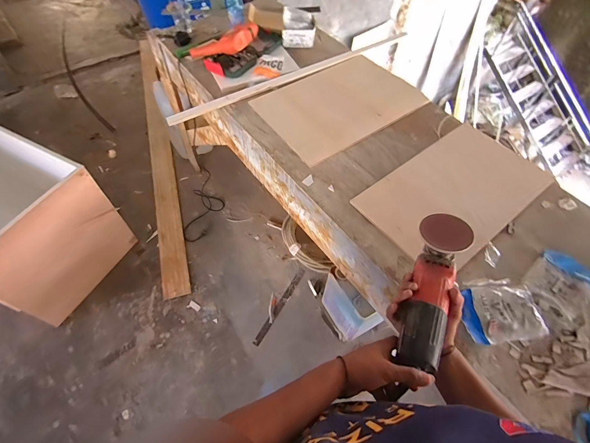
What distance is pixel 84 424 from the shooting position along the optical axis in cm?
126.8

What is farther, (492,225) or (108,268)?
(108,268)

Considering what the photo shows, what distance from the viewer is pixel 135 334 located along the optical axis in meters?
1.45

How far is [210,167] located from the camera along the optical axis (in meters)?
1.80

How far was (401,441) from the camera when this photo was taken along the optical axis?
27.2cm

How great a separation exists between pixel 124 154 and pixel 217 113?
4.103ft

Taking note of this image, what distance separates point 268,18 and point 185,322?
134.8cm

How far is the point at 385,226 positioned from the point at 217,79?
0.80 meters

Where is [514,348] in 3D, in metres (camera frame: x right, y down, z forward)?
(0.460, 0.267, 0.667)

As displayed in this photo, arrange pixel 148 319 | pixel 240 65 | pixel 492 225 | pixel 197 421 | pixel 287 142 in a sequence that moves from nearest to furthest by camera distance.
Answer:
pixel 492 225, pixel 287 142, pixel 240 65, pixel 197 421, pixel 148 319

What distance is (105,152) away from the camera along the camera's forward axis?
208.3 centimetres

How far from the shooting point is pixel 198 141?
1.58 metres

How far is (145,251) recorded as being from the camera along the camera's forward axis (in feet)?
5.43

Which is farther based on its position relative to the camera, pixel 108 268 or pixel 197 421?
pixel 108 268

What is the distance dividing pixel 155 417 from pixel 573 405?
1.39 meters

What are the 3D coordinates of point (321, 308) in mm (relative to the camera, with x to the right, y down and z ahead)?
(127, 420, 1531)

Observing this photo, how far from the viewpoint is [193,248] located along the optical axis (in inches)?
65.21

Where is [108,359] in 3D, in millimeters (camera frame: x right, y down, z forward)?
(-812, 599, 1387)

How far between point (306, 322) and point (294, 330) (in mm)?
68

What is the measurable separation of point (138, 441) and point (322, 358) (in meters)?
0.81

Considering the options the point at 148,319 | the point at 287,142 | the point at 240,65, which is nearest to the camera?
the point at 287,142

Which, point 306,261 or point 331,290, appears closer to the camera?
point 331,290

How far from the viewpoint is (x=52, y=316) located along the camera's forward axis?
1.40 metres
